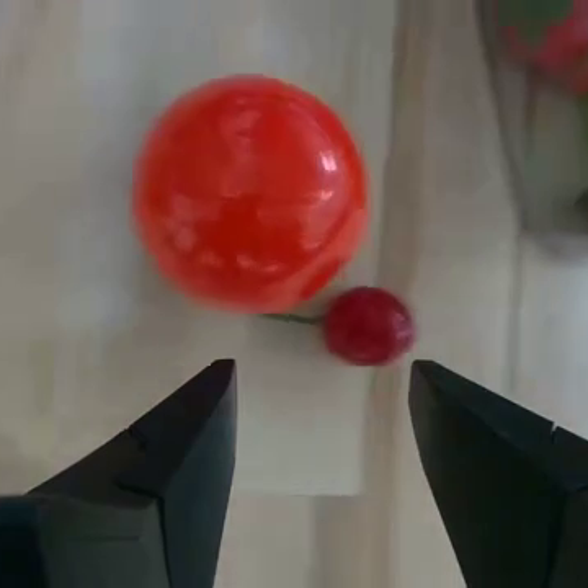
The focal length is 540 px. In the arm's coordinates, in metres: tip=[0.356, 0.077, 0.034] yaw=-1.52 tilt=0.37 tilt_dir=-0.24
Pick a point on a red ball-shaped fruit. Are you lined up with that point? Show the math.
Red ball-shaped fruit: at (249, 193)
Where the gripper would land: (307, 356)
Offset right in the image ≈ -0.019 m
Offset up in the image ≈ 0.038 m
Image right, in the arm's axes = (cos(yaw), sin(yaw)) = (cos(-1.52), sin(-1.52)) = (0.051, -0.999)
Image up, in the arm's axes = (-sin(yaw), cos(yaw)) = (0.999, 0.051)
Move = offset right · image right + offset up · image up = -0.019 · (0.051, -0.999) + 0.038 · (0.999, 0.051) = (0.037, 0.021) m
Target = tip + move = (0.356, 0.077) + (0.037, 0.021) = (0.393, 0.098) m
Distance to move = √(0.037² + 0.021²) = 0.043 m
Lined up (within 0.02 m)? 0.043 ≥ 0.02, so no
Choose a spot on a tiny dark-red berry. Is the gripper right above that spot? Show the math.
Tiny dark-red berry: at (368, 324)
Where the gripper would land: (307, 356)
Offset right in the image ≈ 0.013 m
Offset up in the image ≈ 0.010 m
Image right, in the arm's axes = (cos(yaw), sin(yaw)) = (cos(-1.52), sin(-1.52)) = (0.051, -0.999)
Image up, in the arm's axes = (-sin(yaw), cos(yaw)) = (0.999, 0.051)
Move = offset right · image right + offset up · image up = 0.013 · (0.051, -0.999) + 0.010 · (0.999, 0.051) = (0.011, -0.012) m
Target = tip + move = (0.356, 0.077) + (0.011, -0.012) = (0.367, 0.065) m
Distance to move = √(0.011² + (-0.012)²) = 0.016 m
Lined up (within 0.02 m)? 0.016 < 0.02, so yes
